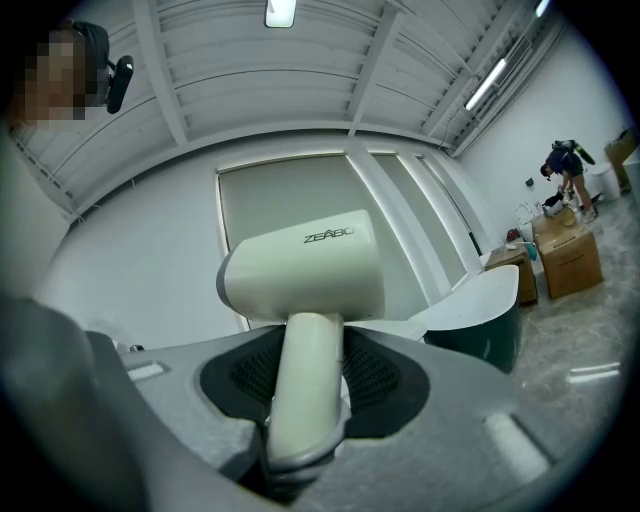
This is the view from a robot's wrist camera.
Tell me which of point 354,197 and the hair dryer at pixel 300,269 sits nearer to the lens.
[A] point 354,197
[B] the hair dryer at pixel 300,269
B

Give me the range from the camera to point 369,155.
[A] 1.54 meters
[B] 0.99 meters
A

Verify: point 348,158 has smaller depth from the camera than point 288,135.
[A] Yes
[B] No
B

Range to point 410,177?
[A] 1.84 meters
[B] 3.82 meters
A

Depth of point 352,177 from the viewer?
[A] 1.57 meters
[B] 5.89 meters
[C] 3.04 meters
A

